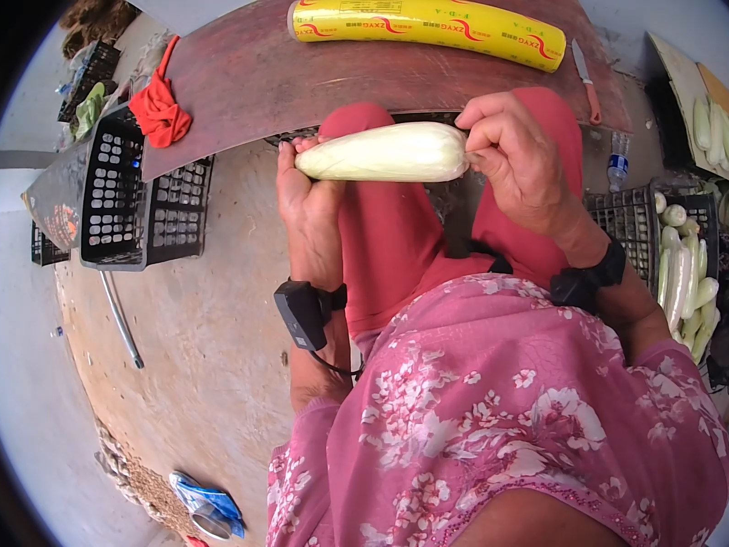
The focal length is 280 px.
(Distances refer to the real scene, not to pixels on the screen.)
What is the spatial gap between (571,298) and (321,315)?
0.243 m

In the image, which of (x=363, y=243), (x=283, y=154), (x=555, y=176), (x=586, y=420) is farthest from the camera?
(x=363, y=243)

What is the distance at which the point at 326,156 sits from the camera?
0.825ft

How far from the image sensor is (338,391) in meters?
0.311

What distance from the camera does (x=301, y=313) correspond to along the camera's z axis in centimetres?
25.5

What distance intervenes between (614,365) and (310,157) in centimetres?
34.0

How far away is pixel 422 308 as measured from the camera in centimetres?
28.3

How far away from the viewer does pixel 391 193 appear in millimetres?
327

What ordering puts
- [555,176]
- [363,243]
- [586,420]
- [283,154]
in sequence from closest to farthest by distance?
[586,420] < [555,176] < [283,154] < [363,243]

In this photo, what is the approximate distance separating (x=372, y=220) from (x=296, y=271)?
0.107m

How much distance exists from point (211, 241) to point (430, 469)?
0.853m

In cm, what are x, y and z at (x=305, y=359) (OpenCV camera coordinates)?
(-7.1, 10.0, 31.7)

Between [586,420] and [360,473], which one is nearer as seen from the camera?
[586,420]

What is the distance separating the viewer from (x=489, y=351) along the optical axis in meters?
0.203

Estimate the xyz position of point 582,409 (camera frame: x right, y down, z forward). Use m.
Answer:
(0.127, 0.081, 0.114)

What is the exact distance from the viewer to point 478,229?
15.98 inches

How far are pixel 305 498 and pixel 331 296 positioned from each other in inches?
7.68

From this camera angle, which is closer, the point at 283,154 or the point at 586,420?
the point at 586,420

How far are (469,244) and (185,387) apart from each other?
1.123 m

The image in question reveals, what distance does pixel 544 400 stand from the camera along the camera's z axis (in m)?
0.144

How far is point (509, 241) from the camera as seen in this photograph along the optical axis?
0.348 m

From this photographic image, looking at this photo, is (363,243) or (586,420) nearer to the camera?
(586,420)

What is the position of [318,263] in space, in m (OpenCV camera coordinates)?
(-0.047, -0.010, 0.287)
